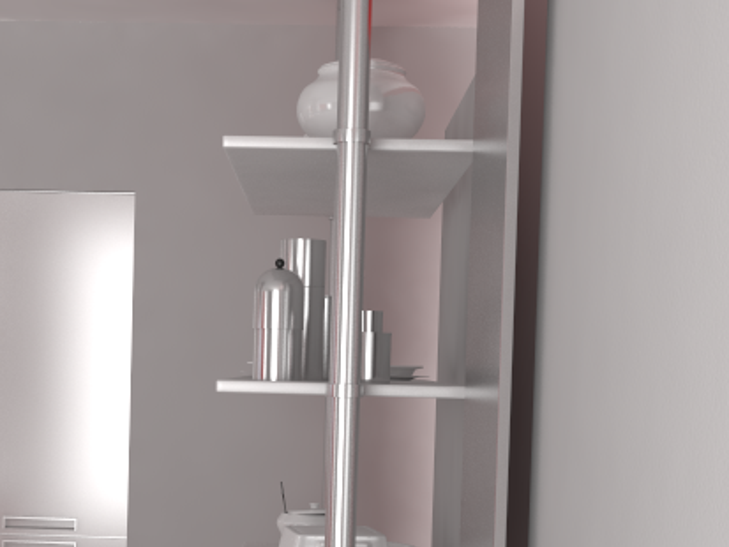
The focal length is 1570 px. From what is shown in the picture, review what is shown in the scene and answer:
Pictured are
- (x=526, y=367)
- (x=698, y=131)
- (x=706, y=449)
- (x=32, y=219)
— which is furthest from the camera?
(x=32, y=219)

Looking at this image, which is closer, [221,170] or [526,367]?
[526,367]

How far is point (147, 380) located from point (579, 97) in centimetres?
315

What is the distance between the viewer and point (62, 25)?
5.31 meters

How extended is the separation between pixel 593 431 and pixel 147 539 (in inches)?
132

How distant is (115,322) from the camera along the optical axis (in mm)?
5259

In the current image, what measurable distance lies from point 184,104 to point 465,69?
0.94m

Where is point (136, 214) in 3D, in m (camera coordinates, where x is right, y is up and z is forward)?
(-0.77, 0.20, 5.28)

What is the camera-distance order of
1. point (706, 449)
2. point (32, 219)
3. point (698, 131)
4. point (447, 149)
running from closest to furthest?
point (706, 449) → point (698, 131) → point (447, 149) → point (32, 219)

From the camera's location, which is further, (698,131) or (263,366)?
(263,366)

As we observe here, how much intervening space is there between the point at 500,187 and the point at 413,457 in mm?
2683

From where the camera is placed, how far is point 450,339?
442 cm

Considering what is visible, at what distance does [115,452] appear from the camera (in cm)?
523

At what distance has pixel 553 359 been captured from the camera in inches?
97.8

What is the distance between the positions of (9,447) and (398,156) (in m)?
2.38

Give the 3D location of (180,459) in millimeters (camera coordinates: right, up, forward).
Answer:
(-620, -628, 5238)

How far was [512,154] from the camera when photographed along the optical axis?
2.61 meters

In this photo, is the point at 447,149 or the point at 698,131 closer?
the point at 698,131

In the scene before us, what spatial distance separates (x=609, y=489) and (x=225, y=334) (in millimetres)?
3390

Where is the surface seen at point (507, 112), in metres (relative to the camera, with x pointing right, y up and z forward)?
(0.23, 0.26, 2.63)

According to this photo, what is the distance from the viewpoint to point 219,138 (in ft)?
17.4

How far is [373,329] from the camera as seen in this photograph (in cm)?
340

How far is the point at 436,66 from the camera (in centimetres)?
534
